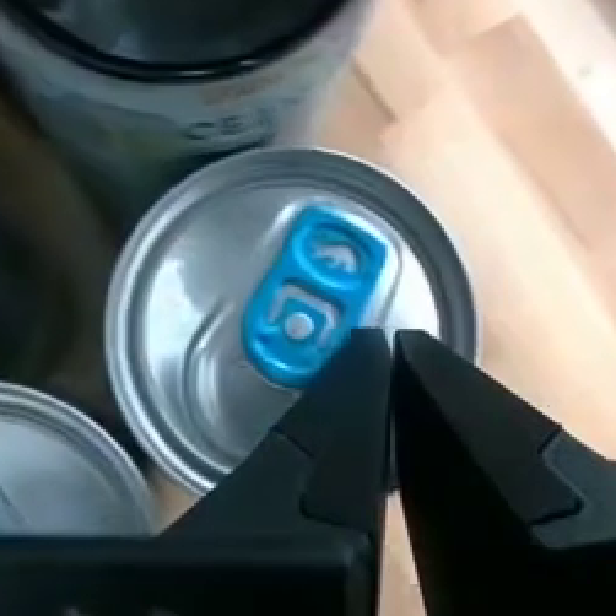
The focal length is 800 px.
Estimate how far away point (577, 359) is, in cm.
29.9
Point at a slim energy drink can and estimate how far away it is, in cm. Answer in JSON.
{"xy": [290, 251], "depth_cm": 10.8}
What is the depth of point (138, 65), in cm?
9.2
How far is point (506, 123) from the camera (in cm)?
31.6
